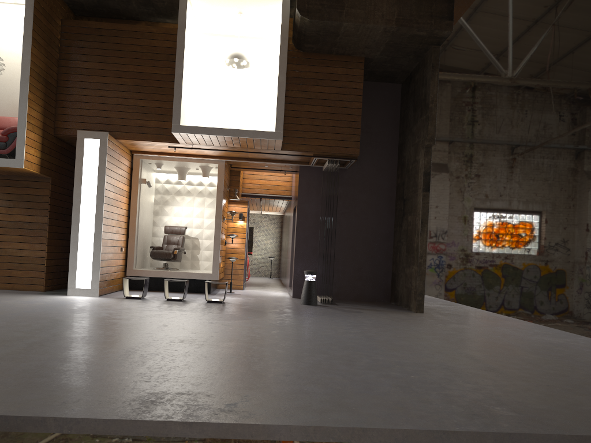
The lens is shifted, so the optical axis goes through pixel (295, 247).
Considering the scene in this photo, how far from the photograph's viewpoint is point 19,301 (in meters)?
8.12

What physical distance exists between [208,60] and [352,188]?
4.23 m

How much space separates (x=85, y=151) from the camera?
9536mm

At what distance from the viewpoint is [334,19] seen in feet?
29.2

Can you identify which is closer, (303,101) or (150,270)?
(303,101)

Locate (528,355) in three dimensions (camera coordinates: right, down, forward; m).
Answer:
(2.63, 1.22, 5.75)

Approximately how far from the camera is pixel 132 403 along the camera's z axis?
3218mm

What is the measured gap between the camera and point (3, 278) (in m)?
9.88

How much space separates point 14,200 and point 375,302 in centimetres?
778

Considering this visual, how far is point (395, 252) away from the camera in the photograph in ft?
37.9

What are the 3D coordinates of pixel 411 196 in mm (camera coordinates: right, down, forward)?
(2387, -1040, 10494)

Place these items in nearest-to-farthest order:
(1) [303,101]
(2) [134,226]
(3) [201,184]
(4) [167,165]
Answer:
1. (1) [303,101]
2. (2) [134,226]
3. (4) [167,165]
4. (3) [201,184]

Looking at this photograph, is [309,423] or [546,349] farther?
[546,349]

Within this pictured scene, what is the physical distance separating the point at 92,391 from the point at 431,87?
8382 mm

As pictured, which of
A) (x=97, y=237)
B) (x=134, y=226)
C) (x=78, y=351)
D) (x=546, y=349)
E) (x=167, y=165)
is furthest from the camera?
(x=167, y=165)

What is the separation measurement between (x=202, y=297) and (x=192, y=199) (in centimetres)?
339

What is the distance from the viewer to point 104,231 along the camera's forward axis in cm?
965

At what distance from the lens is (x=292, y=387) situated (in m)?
3.80

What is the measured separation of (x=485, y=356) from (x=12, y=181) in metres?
9.07

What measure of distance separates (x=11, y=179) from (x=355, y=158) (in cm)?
681

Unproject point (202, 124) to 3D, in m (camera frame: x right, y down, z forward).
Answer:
(-1.98, -2.63, 10.94)

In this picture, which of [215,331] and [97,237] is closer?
[215,331]

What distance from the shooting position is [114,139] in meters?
9.98
